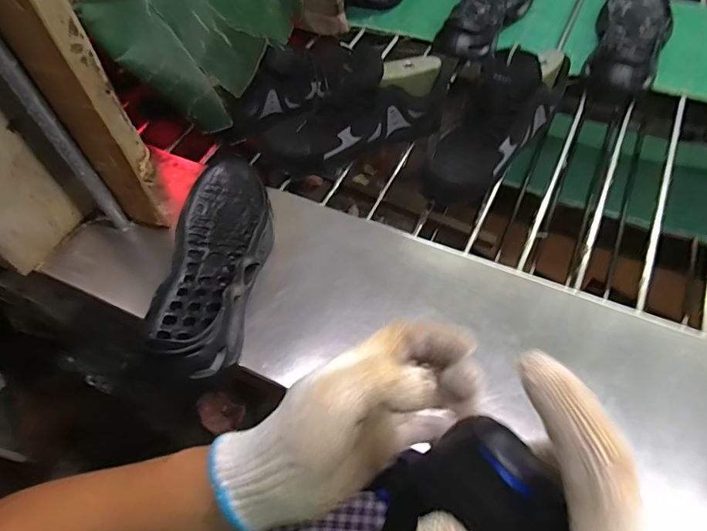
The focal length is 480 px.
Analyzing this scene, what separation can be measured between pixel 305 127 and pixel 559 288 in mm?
389

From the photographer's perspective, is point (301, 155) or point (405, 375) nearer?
point (405, 375)

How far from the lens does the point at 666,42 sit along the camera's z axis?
2.701ft

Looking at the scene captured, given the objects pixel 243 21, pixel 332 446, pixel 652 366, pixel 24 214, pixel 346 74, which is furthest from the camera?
pixel 243 21

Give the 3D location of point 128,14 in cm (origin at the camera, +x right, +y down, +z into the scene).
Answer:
(-28.2, -31.5, 60.1)

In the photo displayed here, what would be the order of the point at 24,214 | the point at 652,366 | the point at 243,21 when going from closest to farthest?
the point at 652,366 < the point at 24,214 < the point at 243,21

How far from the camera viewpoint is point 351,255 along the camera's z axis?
0.571 metres

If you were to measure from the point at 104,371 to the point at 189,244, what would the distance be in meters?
0.297

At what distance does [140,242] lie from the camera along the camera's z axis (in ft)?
2.067

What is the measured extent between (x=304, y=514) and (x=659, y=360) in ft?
1.342

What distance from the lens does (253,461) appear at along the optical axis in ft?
0.893

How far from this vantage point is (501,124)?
0.626 m

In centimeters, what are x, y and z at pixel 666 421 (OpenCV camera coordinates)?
(30.4, 15.2, 46.5)

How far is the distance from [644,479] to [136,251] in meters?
0.619

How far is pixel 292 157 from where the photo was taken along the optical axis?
684mm

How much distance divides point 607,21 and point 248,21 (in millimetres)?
616

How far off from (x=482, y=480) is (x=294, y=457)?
9.9 centimetres

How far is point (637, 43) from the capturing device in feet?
2.650

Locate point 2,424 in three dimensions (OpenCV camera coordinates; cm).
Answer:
(-62.6, 28.5, 85.5)

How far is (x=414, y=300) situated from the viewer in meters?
0.551

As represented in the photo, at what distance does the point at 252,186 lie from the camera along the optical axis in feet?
2.075

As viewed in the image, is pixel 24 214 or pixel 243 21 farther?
pixel 243 21

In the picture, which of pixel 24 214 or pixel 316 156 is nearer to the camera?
pixel 24 214
